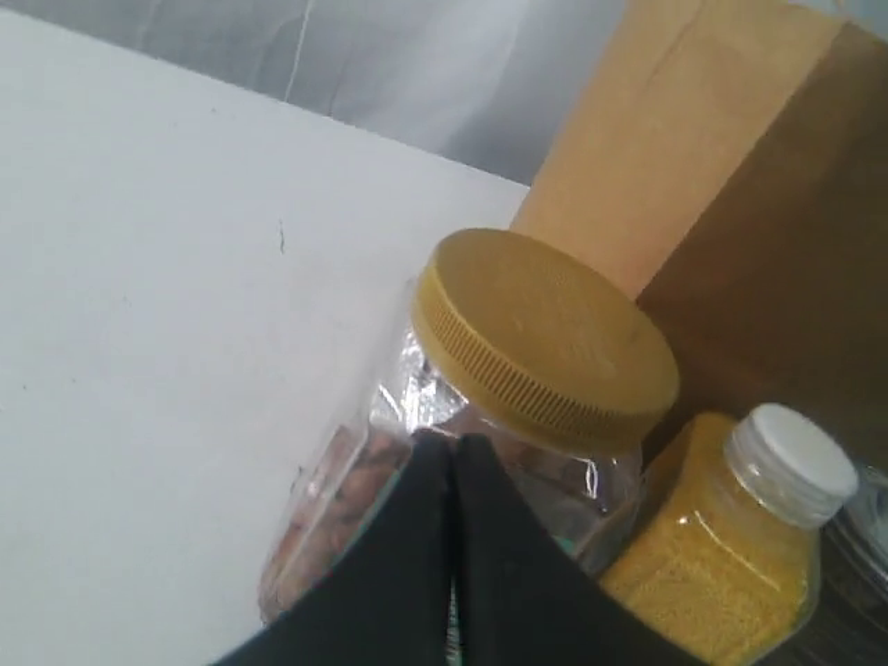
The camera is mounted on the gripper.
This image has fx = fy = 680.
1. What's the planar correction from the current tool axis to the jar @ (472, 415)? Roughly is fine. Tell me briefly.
You'd move 1 centimetre right and 3 centimetres down.
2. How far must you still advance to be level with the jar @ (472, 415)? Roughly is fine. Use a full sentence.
Counting only the direction the gripper points, the jar @ (472, 415) is ahead of the jaw tips by 7 centimetres.
